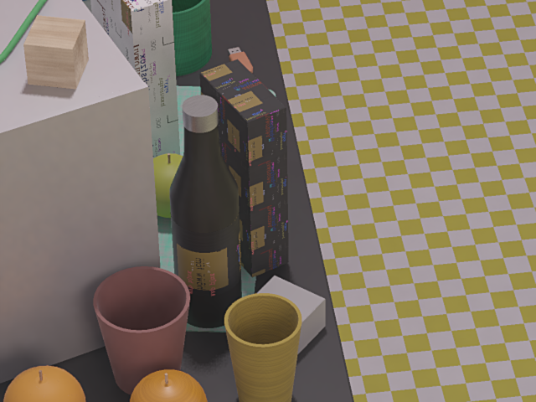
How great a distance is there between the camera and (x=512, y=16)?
3494 millimetres

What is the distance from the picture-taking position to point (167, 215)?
79.42 inches

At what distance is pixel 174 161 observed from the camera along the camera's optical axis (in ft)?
6.602

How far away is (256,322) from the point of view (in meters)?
1.833

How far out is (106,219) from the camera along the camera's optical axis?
5.958 ft

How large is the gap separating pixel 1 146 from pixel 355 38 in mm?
1789

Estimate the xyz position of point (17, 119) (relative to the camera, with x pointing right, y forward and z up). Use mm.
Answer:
(-202, 1721, 66)

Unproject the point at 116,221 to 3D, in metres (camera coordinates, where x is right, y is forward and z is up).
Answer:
(-0.129, 1.823, -0.018)

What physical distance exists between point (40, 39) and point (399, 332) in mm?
1297

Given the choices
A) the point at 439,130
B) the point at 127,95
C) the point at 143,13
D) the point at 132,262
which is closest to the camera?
the point at 127,95

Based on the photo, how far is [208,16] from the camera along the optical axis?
2195 millimetres

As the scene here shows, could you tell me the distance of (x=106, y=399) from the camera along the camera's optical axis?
185.8 cm

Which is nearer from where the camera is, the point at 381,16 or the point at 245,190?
the point at 245,190

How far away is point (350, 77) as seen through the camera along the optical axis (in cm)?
337.7

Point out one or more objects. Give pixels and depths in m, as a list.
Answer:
- box (254, 161): 1.883 m
- cube (56, 52): 1.727 m

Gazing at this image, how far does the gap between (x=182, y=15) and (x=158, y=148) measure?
0.508 ft

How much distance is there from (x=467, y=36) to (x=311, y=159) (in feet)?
1.315

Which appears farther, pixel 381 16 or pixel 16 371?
pixel 381 16
